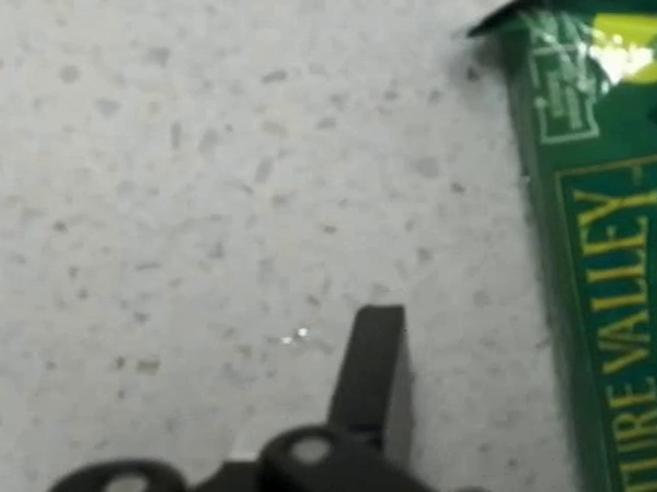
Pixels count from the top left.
**Any idea how far the spot at pixel (x=647, y=246) is from the spot at pixel (x=475, y=385) in cm? Digits only.**
4.1

**Camera-to-spot at pixel (x=541, y=253) range in cm? Digits only.**
16.7

**Tell me how far into the scene the spot at pixel (x=650, y=278) sits, measured from the camera. Report lengths in cm. Digits only.**
14.9

**Report the point-to-point distance between the spot at pixel (x=73, y=190) and the spot at pixel (x=342, y=86). Report lengths in cm. Digits only.**
4.6

